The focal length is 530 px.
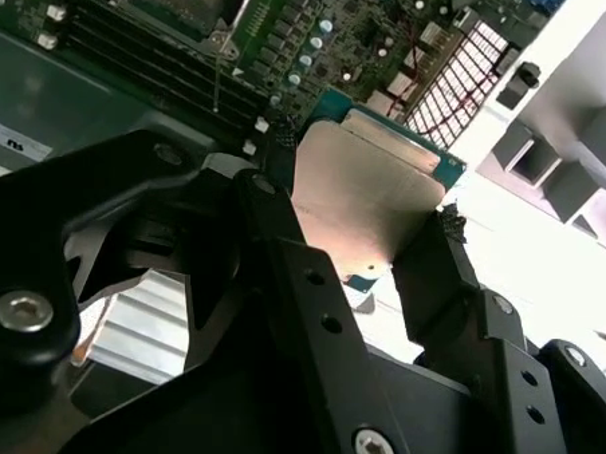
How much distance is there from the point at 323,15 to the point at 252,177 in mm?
265

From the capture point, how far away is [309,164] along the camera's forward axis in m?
0.141

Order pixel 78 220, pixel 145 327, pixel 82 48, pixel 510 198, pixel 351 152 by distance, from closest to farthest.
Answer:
pixel 78 220 → pixel 351 152 → pixel 82 48 → pixel 510 198 → pixel 145 327

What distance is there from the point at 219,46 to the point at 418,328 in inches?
10.93

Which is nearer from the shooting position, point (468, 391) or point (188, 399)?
point (188, 399)

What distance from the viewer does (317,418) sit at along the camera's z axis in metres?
0.063

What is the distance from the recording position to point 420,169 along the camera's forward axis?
143 millimetres

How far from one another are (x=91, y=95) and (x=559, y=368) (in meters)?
0.338

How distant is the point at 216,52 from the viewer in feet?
1.169

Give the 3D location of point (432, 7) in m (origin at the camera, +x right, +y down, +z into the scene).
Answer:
(0.083, -0.141, 0.337)

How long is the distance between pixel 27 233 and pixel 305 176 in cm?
7.9

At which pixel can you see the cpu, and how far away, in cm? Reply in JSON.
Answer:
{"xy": [369, 194], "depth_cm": 14.7}

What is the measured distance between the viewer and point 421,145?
0.455ft

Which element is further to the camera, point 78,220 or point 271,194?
point 271,194

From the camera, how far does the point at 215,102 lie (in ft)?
1.232

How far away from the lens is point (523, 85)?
0.705 ft

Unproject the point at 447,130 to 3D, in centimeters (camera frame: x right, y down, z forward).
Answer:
(7.2, -4.8, 26.5)

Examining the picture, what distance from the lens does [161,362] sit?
1.827 feet
